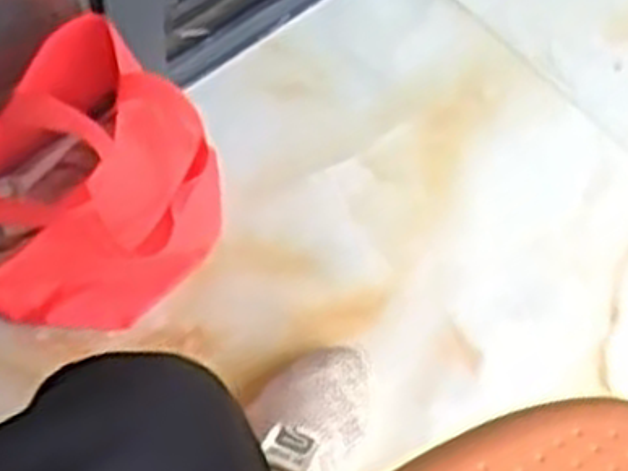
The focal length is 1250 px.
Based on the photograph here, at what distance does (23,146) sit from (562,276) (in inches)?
17.34

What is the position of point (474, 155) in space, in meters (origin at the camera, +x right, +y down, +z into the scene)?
(0.137, -0.069, 1.070)

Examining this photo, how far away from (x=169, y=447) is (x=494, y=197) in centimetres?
66.2

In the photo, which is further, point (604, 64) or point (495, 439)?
point (604, 64)

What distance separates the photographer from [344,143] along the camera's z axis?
1.051 m

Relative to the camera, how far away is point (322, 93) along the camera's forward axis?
1068mm

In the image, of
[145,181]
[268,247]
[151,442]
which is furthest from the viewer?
[268,247]

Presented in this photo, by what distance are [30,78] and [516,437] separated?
20.64 inches

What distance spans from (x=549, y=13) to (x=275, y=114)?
282 mm

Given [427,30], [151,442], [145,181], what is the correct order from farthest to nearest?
1. [427,30]
2. [145,181]
3. [151,442]

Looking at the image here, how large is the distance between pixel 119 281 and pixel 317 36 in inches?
11.60

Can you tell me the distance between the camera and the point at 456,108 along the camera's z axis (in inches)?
42.91

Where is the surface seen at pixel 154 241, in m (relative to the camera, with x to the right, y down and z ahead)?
(-0.111, 0.004, 0.873)

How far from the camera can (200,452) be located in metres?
0.444

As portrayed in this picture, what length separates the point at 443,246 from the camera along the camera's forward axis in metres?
1.027

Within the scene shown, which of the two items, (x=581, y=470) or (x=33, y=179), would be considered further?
(x=33, y=179)

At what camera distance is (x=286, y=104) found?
3.450 ft

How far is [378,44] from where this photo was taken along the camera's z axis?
43.43 inches

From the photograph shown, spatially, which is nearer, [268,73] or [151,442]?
[151,442]

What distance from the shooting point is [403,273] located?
1.013m

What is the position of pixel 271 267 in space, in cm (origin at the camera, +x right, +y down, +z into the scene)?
(-3.4, 2.5, 99.6)

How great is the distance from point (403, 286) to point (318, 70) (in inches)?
8.15

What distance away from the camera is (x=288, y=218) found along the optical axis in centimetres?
102.2
